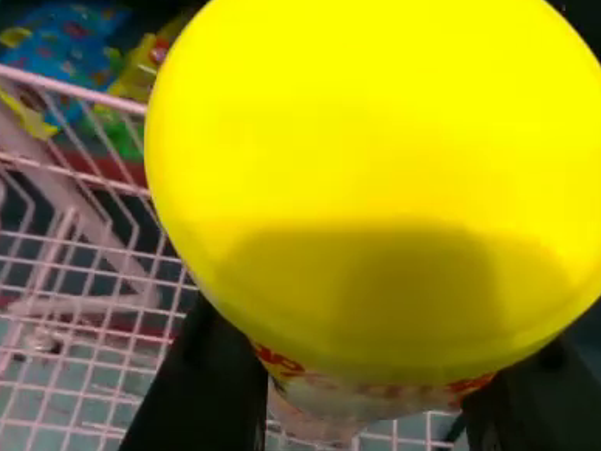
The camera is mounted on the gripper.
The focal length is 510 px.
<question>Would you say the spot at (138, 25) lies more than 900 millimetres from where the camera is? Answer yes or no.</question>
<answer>no</answer>
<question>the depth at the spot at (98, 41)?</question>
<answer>641 millimetres</answer>
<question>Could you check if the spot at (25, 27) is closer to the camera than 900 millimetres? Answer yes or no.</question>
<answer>yes</answer>
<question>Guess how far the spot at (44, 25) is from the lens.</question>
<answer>642 millimetres</answer>
